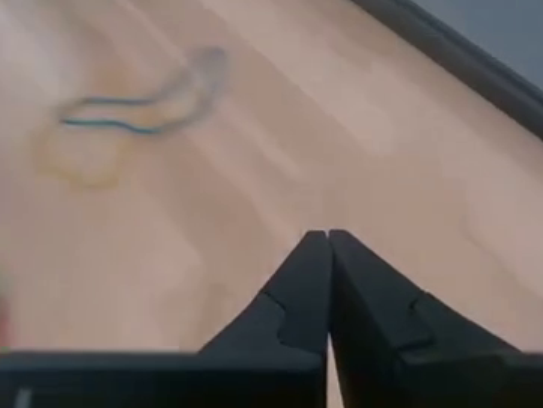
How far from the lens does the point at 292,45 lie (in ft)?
1.333

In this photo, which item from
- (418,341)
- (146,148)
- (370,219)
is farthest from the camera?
(146,148)

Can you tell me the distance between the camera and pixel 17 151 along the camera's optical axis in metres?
0.368

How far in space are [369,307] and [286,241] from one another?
9.85 inches

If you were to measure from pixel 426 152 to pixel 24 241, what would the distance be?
287 millimetres

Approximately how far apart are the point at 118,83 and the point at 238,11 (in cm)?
12.6

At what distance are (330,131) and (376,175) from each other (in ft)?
0.162

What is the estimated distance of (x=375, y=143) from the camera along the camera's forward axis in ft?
1.170

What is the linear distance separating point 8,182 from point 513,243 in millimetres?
353

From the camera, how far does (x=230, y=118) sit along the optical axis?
1.227 feet

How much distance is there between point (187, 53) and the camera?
0.408 metres

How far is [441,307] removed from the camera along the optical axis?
0.240ft

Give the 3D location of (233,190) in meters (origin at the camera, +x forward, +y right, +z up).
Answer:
(0.344, -0.026, 0.010)

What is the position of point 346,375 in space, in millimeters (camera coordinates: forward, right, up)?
(89, 13, -31)

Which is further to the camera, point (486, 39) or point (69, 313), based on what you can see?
point (486, 39)

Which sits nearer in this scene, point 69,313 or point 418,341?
point 418,341

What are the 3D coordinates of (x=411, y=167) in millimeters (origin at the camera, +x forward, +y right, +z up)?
(346, 99, 26)

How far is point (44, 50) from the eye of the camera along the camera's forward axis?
1.367 feet

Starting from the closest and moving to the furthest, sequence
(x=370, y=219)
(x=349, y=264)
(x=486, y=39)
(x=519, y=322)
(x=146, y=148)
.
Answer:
(x=349, y=264) < (x=519, y=322) < (x=370, y=219) < (x=146, y=148) < (x=486, y=39)

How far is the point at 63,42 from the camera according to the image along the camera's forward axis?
0.420 metres

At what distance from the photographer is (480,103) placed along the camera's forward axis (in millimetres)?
370

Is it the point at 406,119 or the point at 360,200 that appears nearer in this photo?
the point at 360,200

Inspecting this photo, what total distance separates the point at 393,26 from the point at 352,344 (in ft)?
1.238
